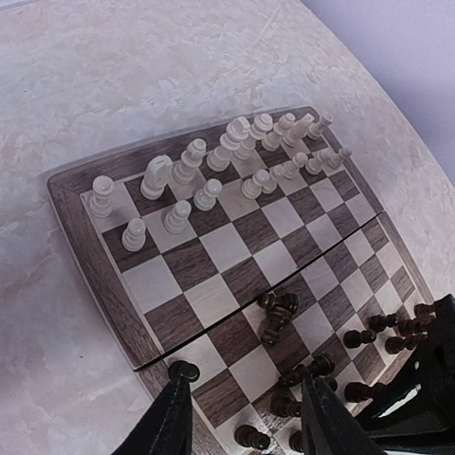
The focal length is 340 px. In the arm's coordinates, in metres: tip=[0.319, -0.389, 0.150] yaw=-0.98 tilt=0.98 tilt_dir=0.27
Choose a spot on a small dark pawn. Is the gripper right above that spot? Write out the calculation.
Small dark pawn: pixel (378, 319)
Where the gripper would land: (160, 386)
Gap right in the picture ≈ 0.181 m
Gap up in the picture ≈ 0.049 m
Picture right, in the arm's axes = (cos(yaw), sin(yaw)) = (cos(-0.98), sin(-0.98)) = (0.557, -0.830)
Picture up, in the arm's axes = (-sin(yaw), cos(yaw)) = (0.830, 0.557)
Move = gap right * picture right + gap up * picture up = 0.181 * (0.557, -0.830) + 0.049 * (0.830, 0.557) = (0.141, -0.123) m
Goal = tip + move = (0.319, -0.389) + (0.141, -0.123) = (0.460, -0.512) m
Distance to move = sqrt(0.141^2 + (-0.123)^2) = 0.187 m
Lined up (within 0.02 m)? 0.187 >= 0.02, so no
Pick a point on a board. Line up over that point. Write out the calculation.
Board: pixel (359, 280)
Where the gripper would land: (160, 386)
Gap right in the picture ≈ 0.167 m
Gap up in the picture ≈ 0.087 m
Picture right, in the arm's axes = (cos(yaw), sin(yaw)) = (cos(-0.98), sin(-0.98)) = (0.557, -0.830)
Picture up, in the arm's axes = (-sin(yaw), cos(yaw)) = (0.830, 0.557)
Move = gap right * picture right + gap up * picture up = 0.167 * (0.557, -0.830) + 0.087 * (0.830, 0.557) = (0.165, -0.090) m
Goal = tip + move = (0.319, -0.389) + (0.165, -0.090) = (0.484, -0.479) m
Distance to move = sqrt(0.165^2 + (-0.090)^2) = 0.188 m
Lined up before moving (within 0.02 m)? 0.188 >= 0.02, so no
